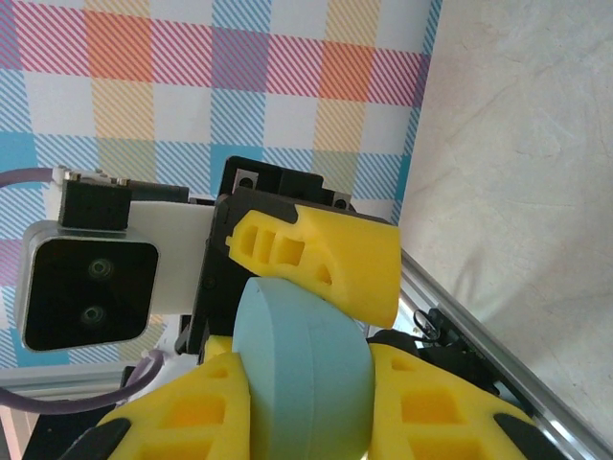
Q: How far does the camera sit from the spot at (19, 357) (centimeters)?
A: 71.0 centimeters, roughly.
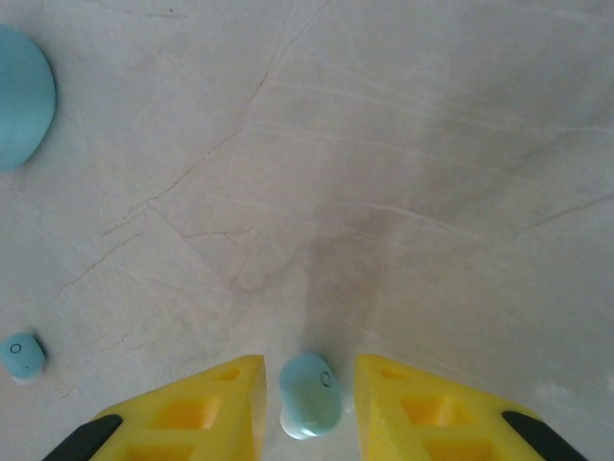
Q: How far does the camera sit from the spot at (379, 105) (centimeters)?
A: 8.5 centimeters, roughly.
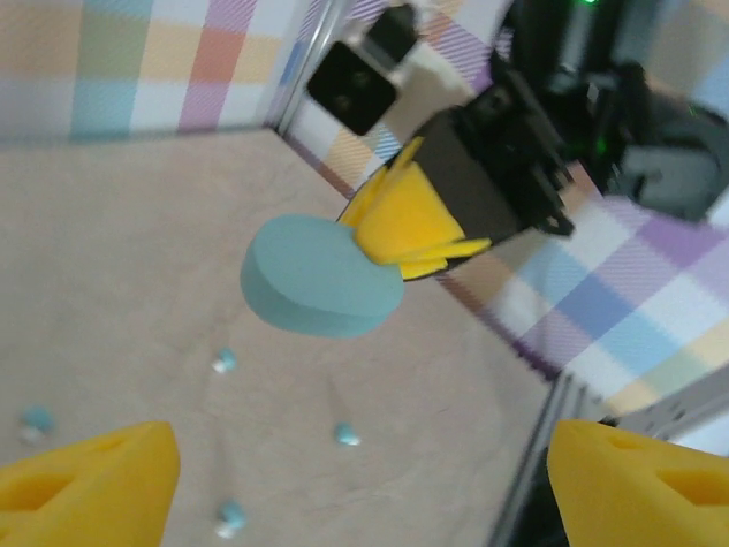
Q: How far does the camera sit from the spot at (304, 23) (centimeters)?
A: 81.9 centimeters, roughly.
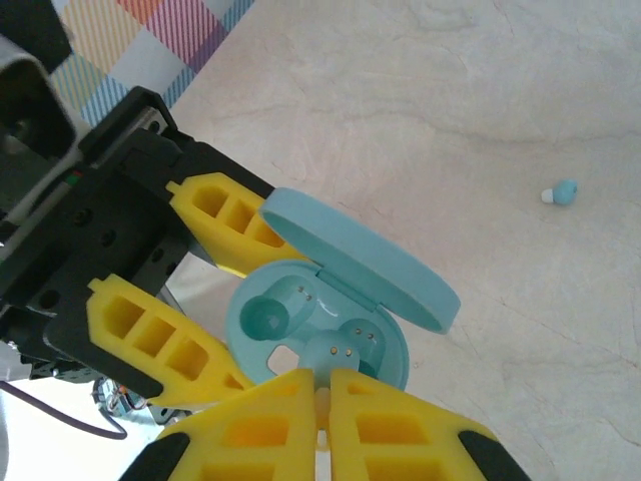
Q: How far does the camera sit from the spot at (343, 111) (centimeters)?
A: 46.2 centimeters, roughly.
